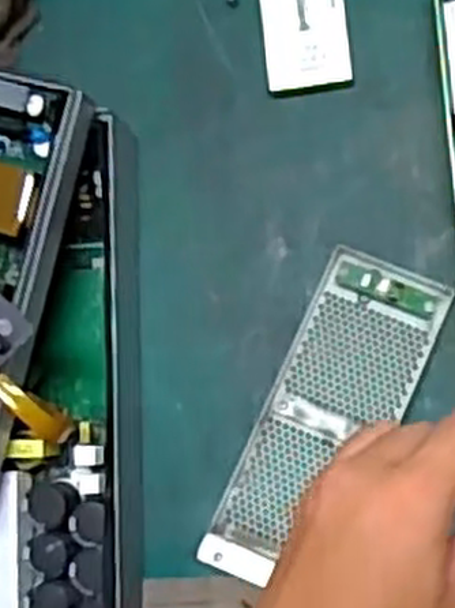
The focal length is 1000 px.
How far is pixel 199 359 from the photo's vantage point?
682 mm

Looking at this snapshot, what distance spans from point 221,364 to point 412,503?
0.347m

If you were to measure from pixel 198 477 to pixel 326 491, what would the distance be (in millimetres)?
325

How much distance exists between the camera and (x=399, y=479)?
0.347 m

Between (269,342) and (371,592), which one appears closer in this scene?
(371,592)

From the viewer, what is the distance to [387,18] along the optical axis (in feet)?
2.214

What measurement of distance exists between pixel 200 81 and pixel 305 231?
0.416 feet

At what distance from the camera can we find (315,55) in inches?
26.60

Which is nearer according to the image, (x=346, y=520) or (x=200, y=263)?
(x=346, y=520)

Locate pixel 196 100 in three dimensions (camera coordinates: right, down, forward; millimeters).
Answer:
(-20, -138, 706)

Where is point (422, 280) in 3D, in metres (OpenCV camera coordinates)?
(0.128, -0.016, 0.648)

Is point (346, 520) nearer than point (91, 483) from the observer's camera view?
Yes

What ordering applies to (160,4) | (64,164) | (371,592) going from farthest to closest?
(160,4) → (64,164) → (371,592)

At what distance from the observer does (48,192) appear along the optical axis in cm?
62.3

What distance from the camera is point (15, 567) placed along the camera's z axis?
0.656 m

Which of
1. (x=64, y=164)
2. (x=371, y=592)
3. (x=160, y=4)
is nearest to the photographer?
(x=371, y=592)

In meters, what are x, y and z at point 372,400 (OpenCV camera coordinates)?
(0.094, 0.062, 0.638)

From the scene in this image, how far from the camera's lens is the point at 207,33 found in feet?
2.316

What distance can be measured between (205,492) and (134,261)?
166 mm

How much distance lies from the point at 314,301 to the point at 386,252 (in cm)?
5.9

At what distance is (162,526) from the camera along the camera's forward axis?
679 millimetres

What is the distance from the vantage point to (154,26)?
71.7 cm

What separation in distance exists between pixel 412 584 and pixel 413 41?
0.435 m
